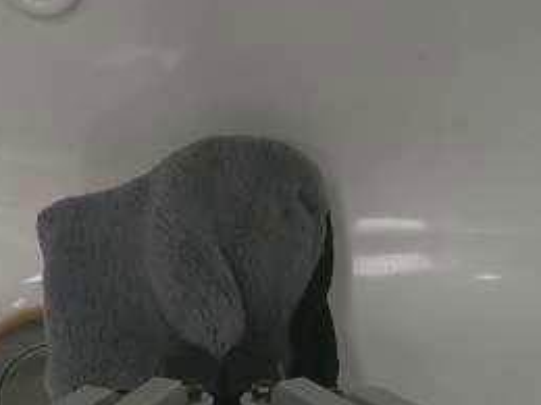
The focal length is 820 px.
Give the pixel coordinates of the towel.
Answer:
(175, 250)

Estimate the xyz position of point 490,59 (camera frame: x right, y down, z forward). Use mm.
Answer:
(59, -39, 228)

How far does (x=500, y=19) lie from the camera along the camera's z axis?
22.0 centimetres

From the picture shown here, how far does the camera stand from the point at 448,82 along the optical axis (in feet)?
0.770

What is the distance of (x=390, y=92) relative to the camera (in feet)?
0.789

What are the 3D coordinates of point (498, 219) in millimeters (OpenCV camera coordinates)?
(67, 5, 251)

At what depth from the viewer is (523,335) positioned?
24.5 cm

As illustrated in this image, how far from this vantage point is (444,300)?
253mm

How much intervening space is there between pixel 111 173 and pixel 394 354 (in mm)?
111

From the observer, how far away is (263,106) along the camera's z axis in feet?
0.824

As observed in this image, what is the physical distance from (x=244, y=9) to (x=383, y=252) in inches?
3.46

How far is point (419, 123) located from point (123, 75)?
3.60 inches

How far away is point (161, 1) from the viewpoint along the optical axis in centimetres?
23.3

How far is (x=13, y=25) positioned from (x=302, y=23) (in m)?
0.091

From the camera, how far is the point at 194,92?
0.826ft
